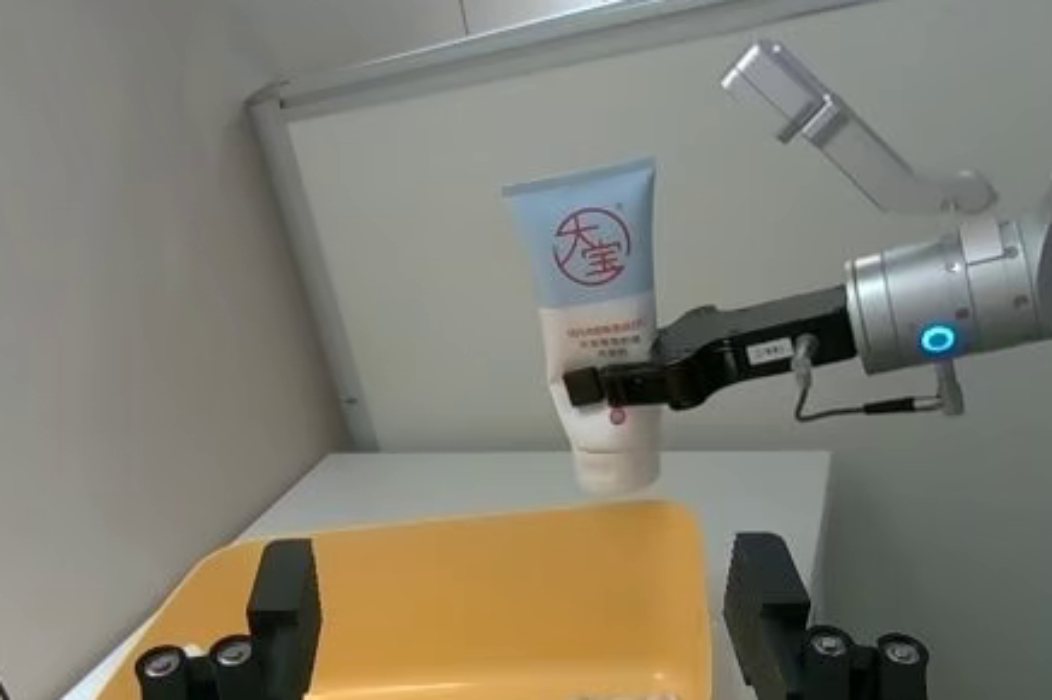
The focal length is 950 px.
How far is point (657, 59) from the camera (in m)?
0.700
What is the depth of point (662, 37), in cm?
69.4
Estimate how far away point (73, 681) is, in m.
0.656
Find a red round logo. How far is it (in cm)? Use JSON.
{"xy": [592, 242], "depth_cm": 46.2}
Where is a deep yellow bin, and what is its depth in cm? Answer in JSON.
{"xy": [469, 623], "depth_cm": 56.2}
